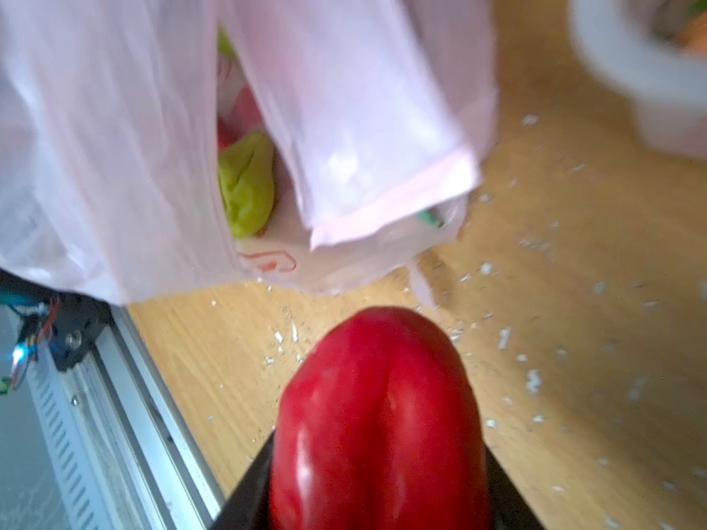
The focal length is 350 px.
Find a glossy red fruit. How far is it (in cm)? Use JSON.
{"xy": [378, 491], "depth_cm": 6.1}
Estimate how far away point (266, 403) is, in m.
0.252
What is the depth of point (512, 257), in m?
0.206
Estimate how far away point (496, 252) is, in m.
0.210
